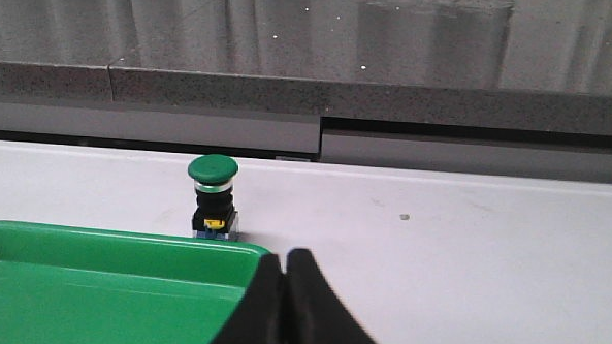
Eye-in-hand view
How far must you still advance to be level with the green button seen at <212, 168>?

about 25.9 cm

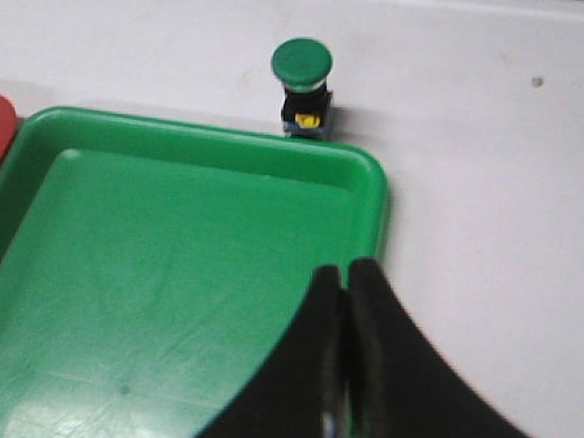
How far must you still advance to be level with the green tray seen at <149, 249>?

about 26.0 cm

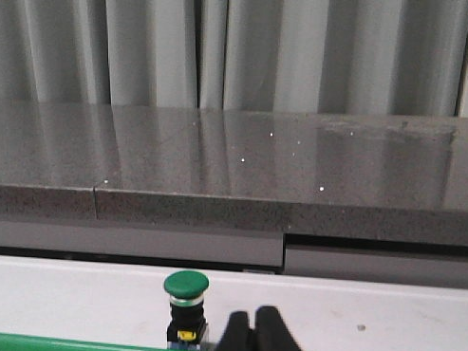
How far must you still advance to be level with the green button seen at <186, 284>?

about 24.8 cm

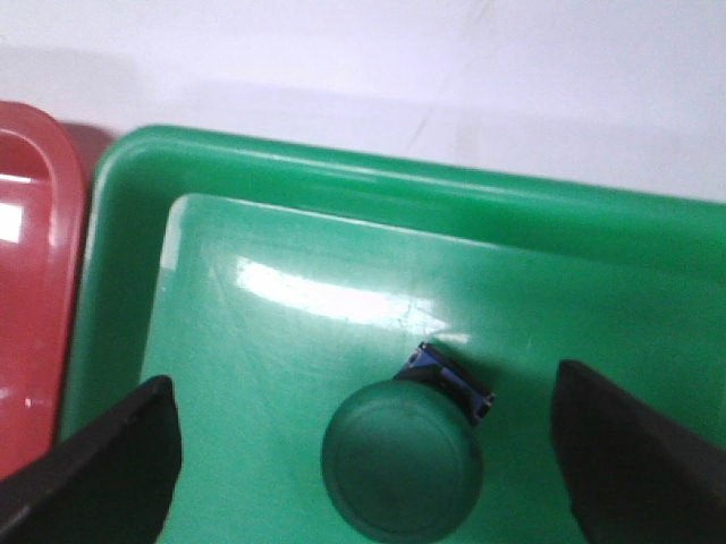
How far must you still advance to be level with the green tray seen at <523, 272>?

about 8.9 cm

